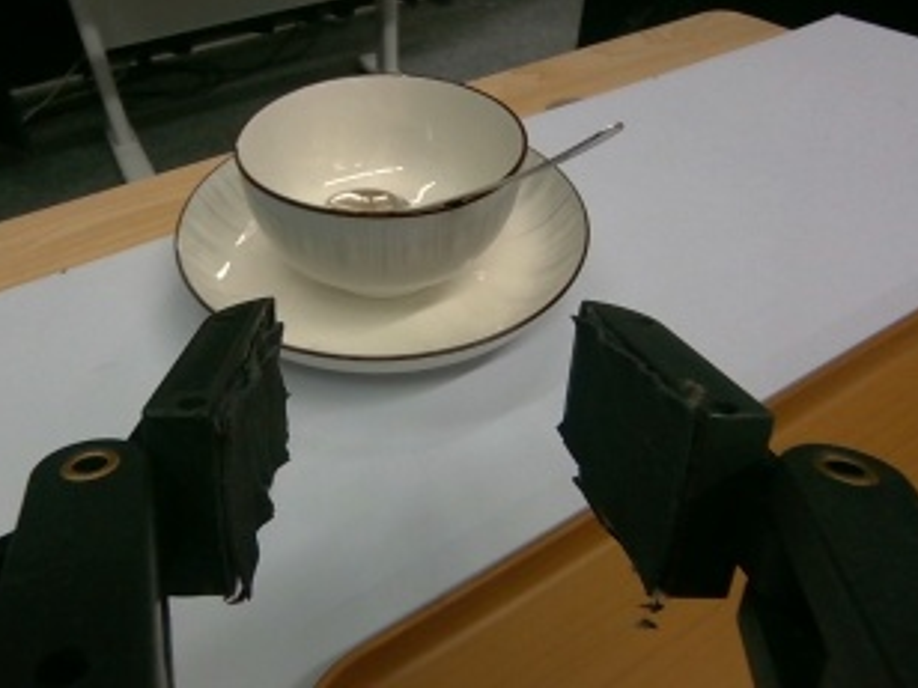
The bowl at pixel (406, 135) measures 10 cm across.
The white plate at pixel (350, 335) lies at roughly 28 cm from the camera.
The camera's distance to the bowl at pixel (406, 135) comes out to 30 cm.
